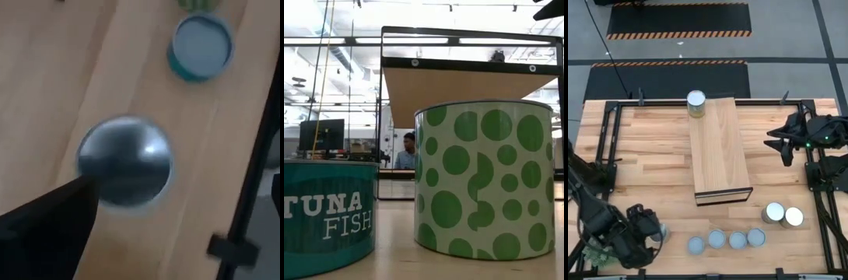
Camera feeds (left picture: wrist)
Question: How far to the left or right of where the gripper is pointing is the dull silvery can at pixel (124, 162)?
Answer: For the dull silvery can at pixel (124, 162): 3.9 centimeters to the left.

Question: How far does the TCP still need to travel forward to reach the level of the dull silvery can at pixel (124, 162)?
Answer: Approximately 6.0 centimeters.

